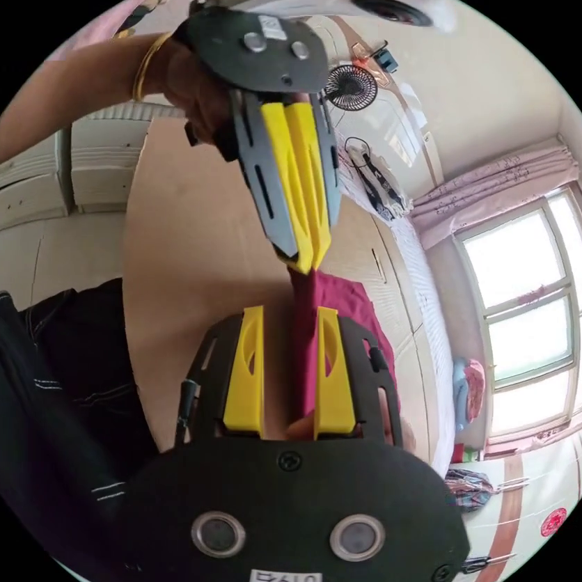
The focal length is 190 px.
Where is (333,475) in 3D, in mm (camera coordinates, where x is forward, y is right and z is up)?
(36, 12, -48)

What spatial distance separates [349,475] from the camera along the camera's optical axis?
3.5cm

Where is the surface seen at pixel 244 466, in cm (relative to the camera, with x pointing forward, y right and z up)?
(3.8, -1.3, -4.7)

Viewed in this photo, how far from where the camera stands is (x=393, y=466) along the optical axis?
0.119 ft

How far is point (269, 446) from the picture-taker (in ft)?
0.142

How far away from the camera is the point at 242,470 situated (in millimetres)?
36

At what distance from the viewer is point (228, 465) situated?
1.47 inches

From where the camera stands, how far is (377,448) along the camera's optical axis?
0.041 metres

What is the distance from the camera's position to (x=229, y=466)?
37mm

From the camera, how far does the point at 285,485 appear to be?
3.3cm

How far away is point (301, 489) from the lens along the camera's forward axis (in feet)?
0.106
